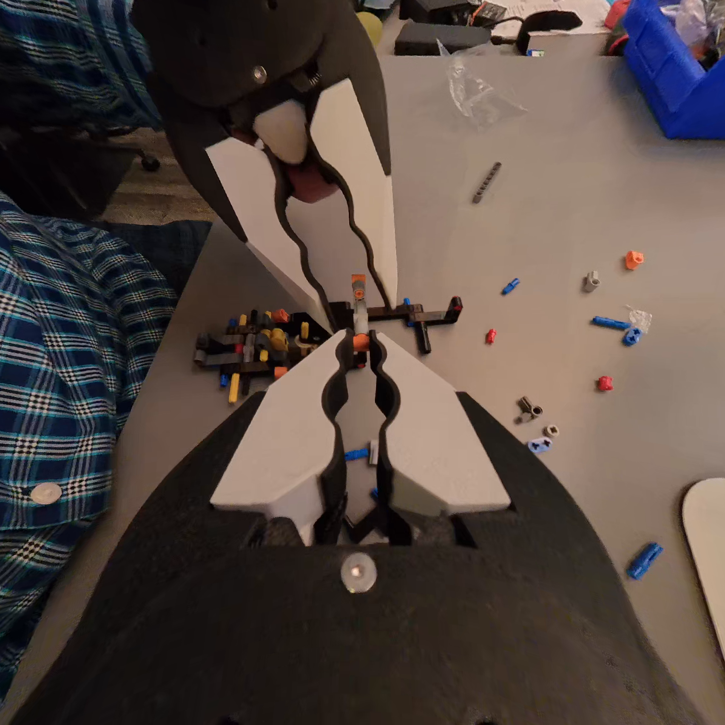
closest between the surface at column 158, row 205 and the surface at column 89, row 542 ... the surface at column 89, row 542
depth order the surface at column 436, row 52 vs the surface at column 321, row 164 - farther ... the surface at column 436, row 52
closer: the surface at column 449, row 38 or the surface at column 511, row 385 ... the surface at column 511, row 385
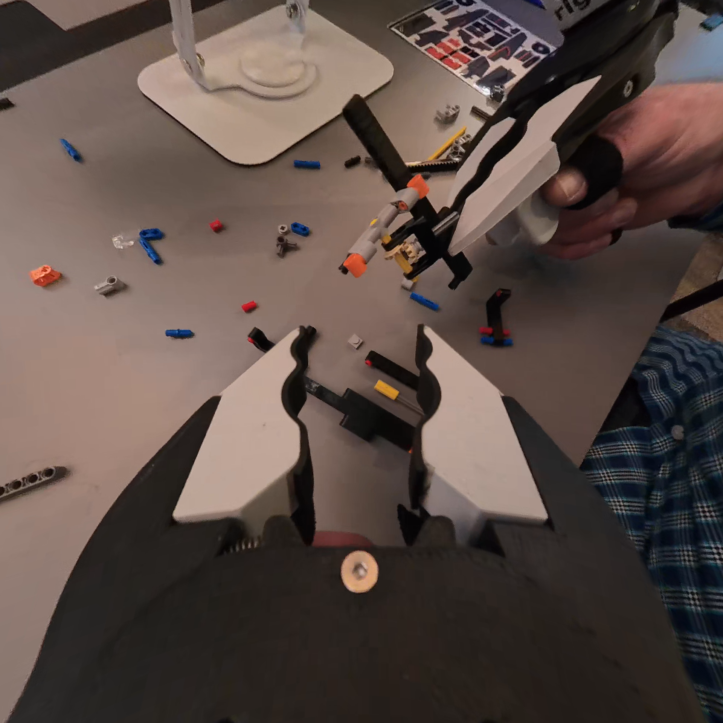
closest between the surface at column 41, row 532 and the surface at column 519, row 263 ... the surface at column 41, row 532
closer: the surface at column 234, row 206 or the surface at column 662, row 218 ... the surface at column 662, row 218
